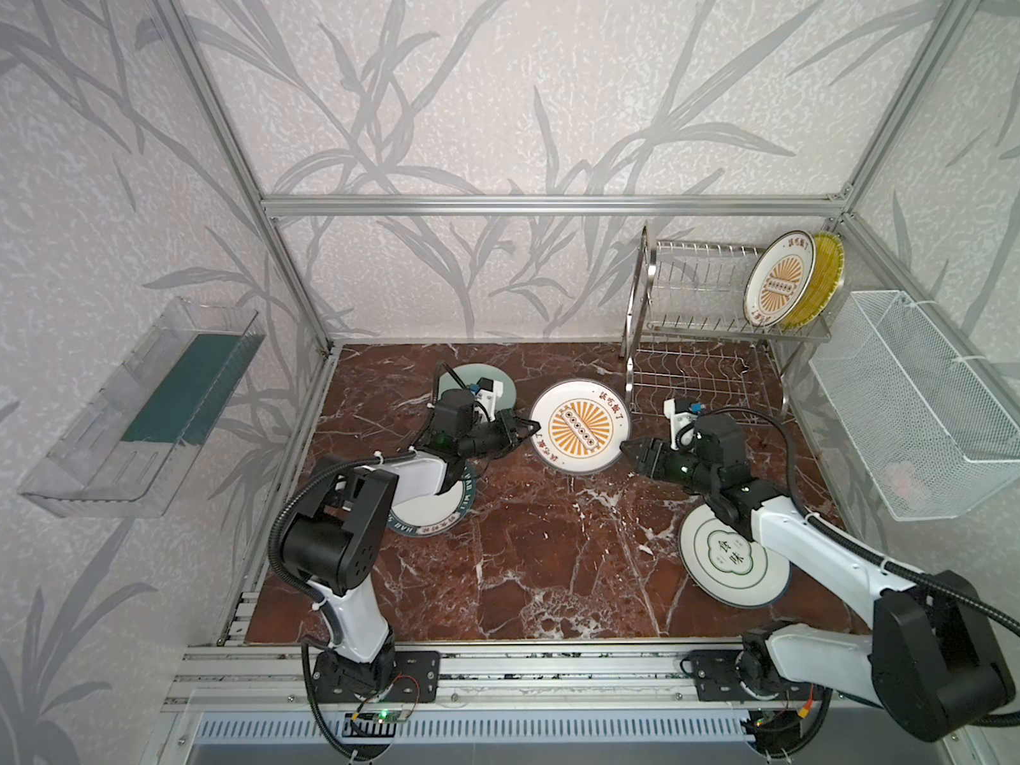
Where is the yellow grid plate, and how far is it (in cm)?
(830, 258), 80.7 cm
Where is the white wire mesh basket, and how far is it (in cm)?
(951, 454), 61.2 cm
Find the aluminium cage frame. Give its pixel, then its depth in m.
(271, 206), 0.961 m
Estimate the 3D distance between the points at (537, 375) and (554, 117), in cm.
56.3
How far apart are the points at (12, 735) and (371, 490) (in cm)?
48.5
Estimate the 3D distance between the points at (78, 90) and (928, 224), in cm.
127.6
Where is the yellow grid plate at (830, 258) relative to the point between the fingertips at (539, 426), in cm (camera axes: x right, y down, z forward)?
49.9, -29.8, -11.0
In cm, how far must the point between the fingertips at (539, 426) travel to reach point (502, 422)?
11.0
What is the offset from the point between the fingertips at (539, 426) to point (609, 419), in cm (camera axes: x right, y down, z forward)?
13.7, -1.4, 0.0
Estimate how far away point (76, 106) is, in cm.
59.5
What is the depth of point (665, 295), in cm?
118.0
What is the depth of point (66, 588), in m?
0.585
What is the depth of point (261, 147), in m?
0.890
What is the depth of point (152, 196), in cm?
71.8
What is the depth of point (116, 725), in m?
0.650
